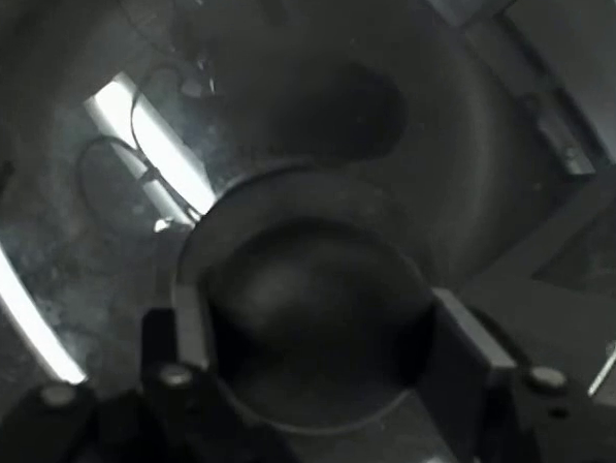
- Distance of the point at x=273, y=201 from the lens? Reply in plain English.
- Around 17.0 cm.
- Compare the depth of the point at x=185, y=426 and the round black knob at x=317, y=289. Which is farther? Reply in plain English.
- It would be the round black knob at x=317, y=289.
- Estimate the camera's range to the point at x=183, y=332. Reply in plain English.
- That's 14.4 cm.
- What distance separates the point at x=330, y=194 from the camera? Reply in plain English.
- That's 17.3 cm.
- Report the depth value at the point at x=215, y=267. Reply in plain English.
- That's 16.2 cm.
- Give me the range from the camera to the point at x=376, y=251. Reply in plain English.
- 15.9 cm, roughly.
